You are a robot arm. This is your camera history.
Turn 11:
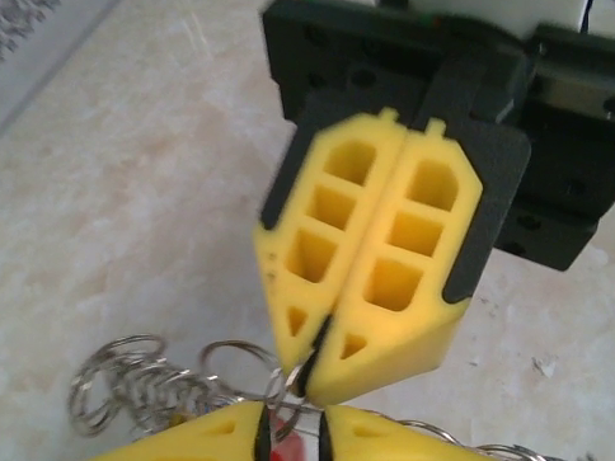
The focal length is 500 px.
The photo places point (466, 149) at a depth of 11.0 cm.
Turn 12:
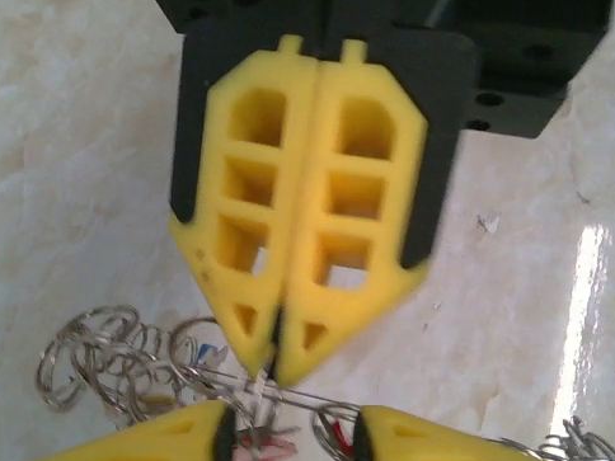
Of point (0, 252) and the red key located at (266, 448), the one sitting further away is point (0, 252).
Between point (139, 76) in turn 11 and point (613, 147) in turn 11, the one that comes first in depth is point (613, 147) in turn 11.
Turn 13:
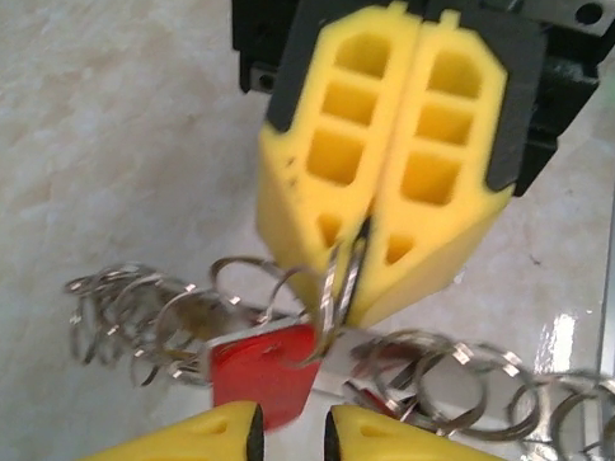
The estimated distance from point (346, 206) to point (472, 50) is 4.2 cm.
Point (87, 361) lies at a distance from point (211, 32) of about 35.0 cm.
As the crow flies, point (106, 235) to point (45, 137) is 13.2 cm.
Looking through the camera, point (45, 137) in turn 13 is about 45.5 cm away.
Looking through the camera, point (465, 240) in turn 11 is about 10.5 cm away.
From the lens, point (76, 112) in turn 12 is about 38.7 cm away.
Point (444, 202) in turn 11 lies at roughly 11.6 cm from the camera.
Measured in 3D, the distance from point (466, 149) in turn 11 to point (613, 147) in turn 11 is 4.7 cm.
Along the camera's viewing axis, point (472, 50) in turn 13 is 10.3 cm out.
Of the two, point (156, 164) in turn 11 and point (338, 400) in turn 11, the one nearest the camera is point (338, 400) in turn 11.
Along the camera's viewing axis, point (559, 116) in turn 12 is 34.1 cm out.
